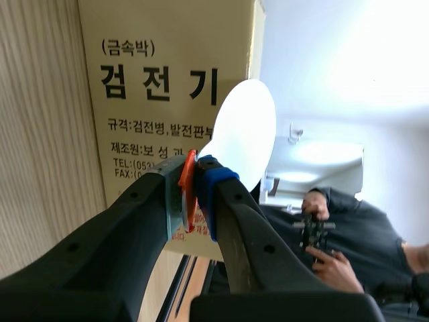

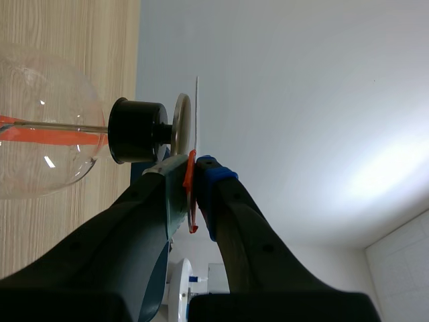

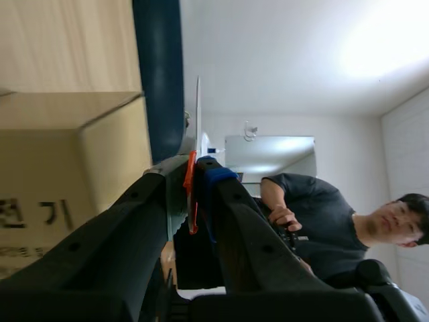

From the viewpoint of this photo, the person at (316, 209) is 103.3 centimeters away.
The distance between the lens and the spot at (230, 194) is 9.3 centimeters.
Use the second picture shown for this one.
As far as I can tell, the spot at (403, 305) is 229.2 centimeters from the camera.
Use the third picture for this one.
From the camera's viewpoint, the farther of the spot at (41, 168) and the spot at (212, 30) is the spot at (212, 30).
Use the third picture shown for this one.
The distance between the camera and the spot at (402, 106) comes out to 253.8 centimeters.
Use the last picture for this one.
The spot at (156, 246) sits 9.6 centimeters from the camera.
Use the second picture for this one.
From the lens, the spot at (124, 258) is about 7.1 centimeters away.
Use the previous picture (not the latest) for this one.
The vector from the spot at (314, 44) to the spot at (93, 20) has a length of 96.6 centimeters.
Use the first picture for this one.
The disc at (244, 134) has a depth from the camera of 14.9 centimeters.
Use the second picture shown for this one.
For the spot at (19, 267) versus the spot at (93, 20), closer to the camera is the spot at (19, 267).
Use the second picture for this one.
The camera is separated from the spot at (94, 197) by 36.7 centimeters.
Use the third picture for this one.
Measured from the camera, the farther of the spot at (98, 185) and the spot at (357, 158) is the spot at (357, 158).
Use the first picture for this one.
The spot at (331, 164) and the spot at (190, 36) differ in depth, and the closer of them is the spot at (190, 36).
